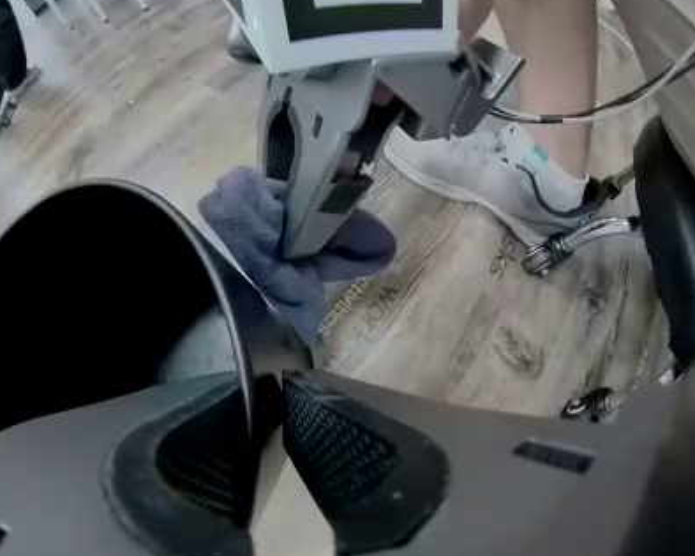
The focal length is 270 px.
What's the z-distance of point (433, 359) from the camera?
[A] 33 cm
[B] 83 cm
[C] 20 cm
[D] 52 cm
A
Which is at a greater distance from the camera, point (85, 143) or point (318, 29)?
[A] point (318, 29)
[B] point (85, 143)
B
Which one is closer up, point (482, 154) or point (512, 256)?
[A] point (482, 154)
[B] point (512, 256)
A
